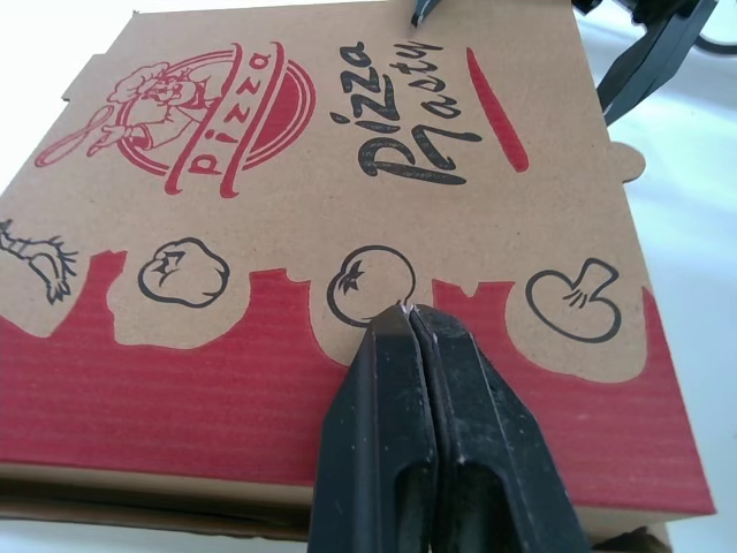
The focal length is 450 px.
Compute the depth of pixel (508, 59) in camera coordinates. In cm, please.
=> ~15.7 cm.
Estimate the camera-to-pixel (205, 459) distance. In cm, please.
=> ~8.7 cm.
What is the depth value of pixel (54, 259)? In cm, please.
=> ~11.6 cm.
